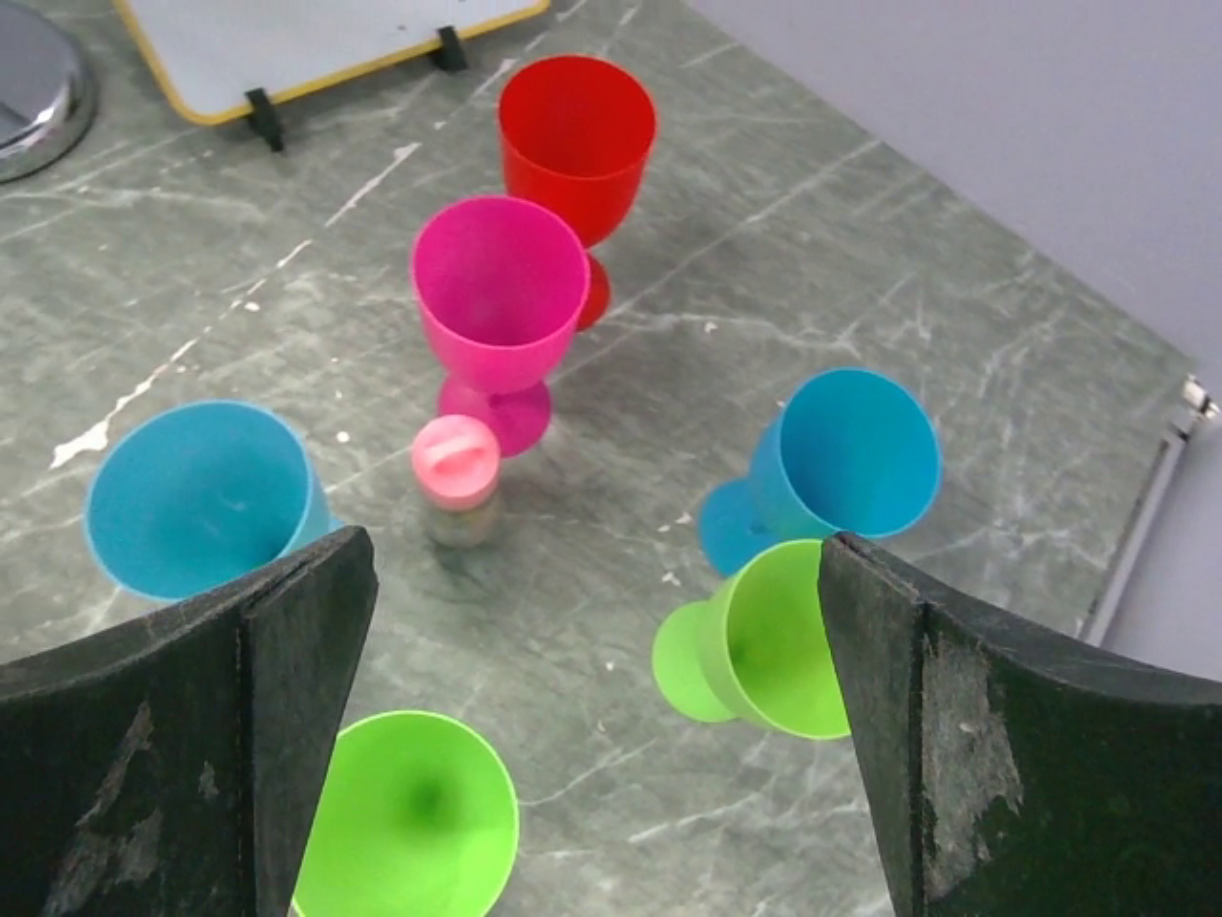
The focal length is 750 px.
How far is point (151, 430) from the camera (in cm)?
30.2
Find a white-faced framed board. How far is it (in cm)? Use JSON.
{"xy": [210, 52], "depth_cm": 50.0}
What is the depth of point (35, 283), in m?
0.477
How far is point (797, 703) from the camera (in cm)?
36.1
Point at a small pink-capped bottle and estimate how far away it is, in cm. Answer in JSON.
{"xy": [455, 449], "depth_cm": 35.1}
